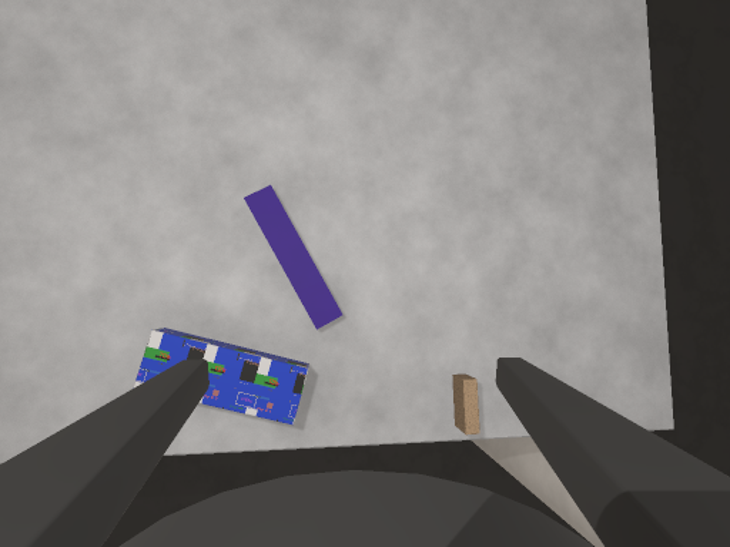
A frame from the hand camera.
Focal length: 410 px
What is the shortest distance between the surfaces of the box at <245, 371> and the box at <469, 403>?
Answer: 160 mm
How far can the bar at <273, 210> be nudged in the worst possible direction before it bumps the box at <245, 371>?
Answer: 38 mm
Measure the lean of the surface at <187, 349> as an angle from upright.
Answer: 90°
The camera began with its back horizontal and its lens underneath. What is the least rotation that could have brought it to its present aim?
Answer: 8°
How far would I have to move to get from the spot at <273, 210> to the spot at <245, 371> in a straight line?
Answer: 167 mm
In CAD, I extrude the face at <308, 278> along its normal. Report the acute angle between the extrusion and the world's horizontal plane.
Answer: 90°
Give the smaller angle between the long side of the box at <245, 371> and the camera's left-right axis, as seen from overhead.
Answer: 15°
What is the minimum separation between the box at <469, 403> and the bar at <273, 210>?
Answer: 141 mm
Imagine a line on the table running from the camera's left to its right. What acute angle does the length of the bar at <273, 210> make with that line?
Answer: 61°
